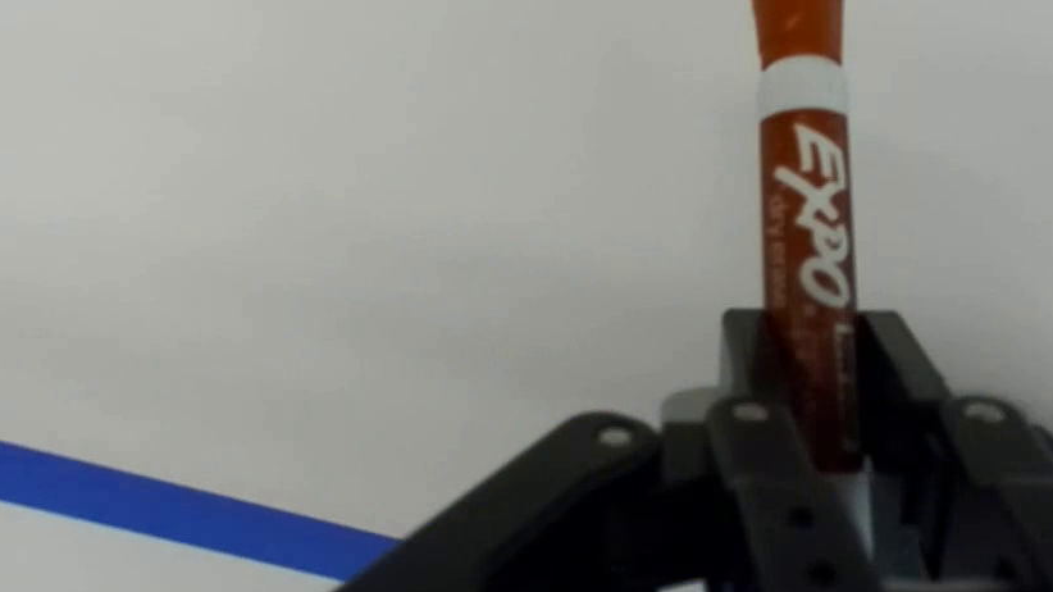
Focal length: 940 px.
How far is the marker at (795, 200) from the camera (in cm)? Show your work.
Real size: about 1.5 cm
Endpoints: (763, 202), (850, 199)
Apparent size = sqrt((850 - 763)^2 + (202 - 199)^2) = 87 px
Distance from the camera = focal length * real size / apparent size = 940 * 1.5 / 87 = 16.2 cm
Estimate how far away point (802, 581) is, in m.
0.088
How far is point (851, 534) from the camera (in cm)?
9.5
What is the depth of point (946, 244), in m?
0.325
